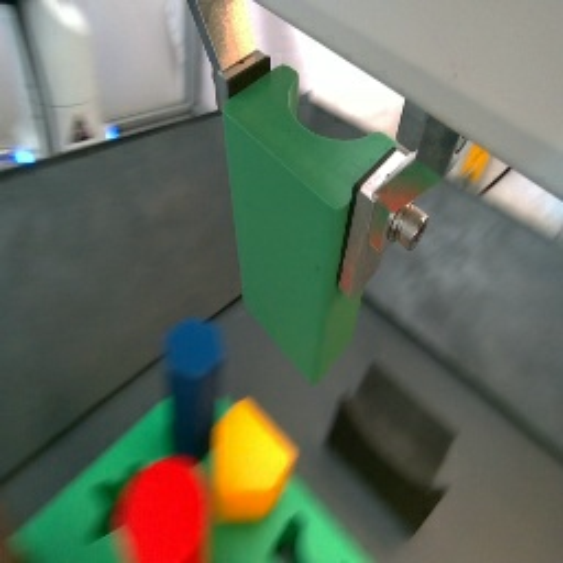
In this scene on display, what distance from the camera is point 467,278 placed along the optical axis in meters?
0.539

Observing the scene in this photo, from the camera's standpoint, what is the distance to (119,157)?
1.423ft

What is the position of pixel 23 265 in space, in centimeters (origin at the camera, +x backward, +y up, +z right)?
(-35.8, 1.5, -26.4)

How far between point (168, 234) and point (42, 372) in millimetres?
192

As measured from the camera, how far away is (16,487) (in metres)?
0.338

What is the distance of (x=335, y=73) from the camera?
736 mm

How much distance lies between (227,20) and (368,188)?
0.240 ft

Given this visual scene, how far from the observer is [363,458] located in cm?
38.5

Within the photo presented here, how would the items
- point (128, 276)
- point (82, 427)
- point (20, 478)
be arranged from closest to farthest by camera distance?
1. point (20, 478)
2. point (82, 427)
3. point (128, 276)

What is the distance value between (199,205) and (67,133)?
0.236 meters

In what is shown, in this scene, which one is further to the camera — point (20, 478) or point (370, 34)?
point (20, 478)

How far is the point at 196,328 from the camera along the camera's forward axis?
0.294 m

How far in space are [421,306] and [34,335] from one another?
52.9cm

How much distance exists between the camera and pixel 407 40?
0.066 m

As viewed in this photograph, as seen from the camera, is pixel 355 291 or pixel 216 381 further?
pixel 216 381

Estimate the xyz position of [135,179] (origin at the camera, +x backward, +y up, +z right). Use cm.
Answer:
(-44.5, 10.2, -18.1)

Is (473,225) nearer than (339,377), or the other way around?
(339,377)

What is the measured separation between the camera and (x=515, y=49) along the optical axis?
0.054 metres

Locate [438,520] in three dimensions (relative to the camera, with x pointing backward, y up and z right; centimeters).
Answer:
(-38.7, -20.1, 18.6)

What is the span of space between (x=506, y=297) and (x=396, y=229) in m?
0.518

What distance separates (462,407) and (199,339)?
0.401 metres

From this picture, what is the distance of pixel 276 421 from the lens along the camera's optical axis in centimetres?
42.9

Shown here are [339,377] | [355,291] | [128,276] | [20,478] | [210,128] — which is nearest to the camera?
[355,291]
